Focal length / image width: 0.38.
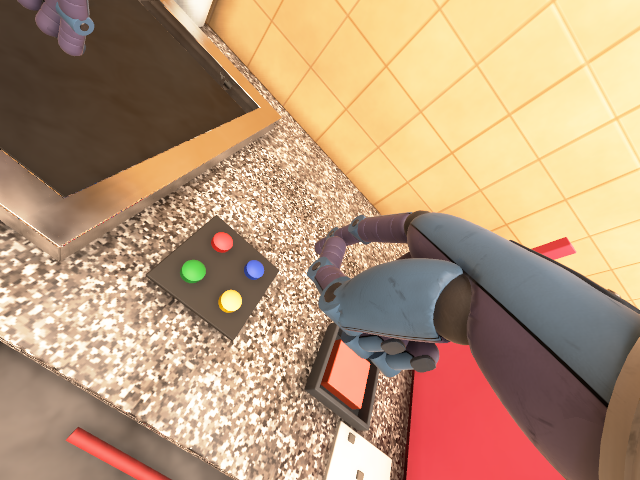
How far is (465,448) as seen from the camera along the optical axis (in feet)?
1.22

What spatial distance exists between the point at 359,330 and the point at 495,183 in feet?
2.15

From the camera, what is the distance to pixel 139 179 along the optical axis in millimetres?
318

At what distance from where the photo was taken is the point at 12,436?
9.17 inches

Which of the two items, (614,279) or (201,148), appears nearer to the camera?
(201,148)

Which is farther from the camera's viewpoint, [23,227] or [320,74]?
[320,74]

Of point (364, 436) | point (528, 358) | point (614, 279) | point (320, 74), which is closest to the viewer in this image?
point (528, 358)

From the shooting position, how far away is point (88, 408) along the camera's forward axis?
0.27 meters

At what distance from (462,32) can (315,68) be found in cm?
29.4

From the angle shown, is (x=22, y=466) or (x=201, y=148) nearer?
(x=22, y=466)

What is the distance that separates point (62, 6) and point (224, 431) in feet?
1.29

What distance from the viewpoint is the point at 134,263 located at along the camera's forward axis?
0.31 m

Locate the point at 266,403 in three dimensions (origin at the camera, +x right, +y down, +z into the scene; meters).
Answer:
(-0.069, 0.210, 0.335)

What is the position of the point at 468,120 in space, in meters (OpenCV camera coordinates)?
(0.315, -0.254, 0.553)

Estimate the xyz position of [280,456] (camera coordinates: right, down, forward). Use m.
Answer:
(-0.048, 0.265, 0.319)

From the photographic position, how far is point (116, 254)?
0.983ft

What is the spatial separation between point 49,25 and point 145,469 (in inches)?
15.73

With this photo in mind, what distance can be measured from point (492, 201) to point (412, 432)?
533 mm

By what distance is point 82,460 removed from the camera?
252mm

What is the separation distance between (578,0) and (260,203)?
604 millimetres

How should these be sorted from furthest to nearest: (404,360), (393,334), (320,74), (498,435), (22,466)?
(320,74)
(498,435)
(22,466)
(404,360)
(393,334)

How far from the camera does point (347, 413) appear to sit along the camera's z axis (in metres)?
0.37

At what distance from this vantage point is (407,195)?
27.59 inches
